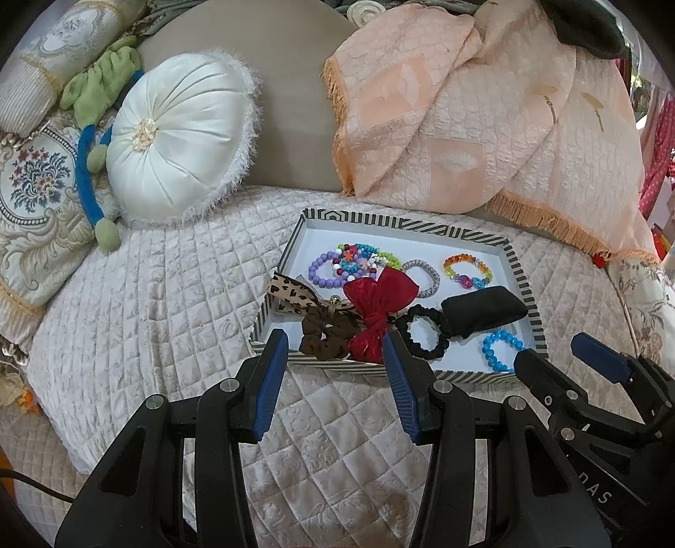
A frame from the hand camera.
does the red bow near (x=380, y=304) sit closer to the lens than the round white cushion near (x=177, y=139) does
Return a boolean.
True
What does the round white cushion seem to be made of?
The cushion seems to be made of a shiny, satin-like fabric with a fuzzy trim.
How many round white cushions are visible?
One cushion
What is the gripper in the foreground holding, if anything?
Nothing
